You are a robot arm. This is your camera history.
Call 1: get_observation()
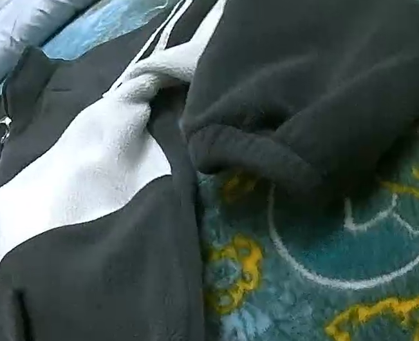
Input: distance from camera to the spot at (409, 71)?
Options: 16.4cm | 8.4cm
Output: 16.4cm
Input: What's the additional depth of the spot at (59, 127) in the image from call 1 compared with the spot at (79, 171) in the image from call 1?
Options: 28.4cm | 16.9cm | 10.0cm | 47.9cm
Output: 10.0cm
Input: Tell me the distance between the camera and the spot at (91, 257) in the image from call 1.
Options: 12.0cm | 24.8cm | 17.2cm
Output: 17.2cm
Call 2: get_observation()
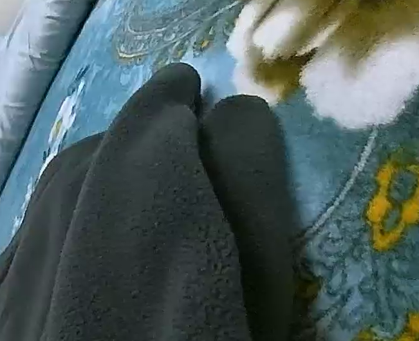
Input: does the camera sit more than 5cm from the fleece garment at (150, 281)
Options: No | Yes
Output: Yes
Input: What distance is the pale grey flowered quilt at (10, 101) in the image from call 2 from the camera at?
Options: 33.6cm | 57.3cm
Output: 57.3cm
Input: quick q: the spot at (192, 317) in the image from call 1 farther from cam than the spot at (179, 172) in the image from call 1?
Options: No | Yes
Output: No
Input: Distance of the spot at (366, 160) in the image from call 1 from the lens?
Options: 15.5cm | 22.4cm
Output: 15.5cm
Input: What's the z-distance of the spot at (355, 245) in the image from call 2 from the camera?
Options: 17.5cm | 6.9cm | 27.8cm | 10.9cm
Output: 10.9cm
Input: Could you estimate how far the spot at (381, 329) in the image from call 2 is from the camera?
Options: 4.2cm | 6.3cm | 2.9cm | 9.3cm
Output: 9.3cm
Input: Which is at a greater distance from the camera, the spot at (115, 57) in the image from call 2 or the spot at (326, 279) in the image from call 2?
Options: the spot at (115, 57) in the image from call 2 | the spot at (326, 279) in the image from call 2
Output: the spot at (115, 57) in the image from call 2
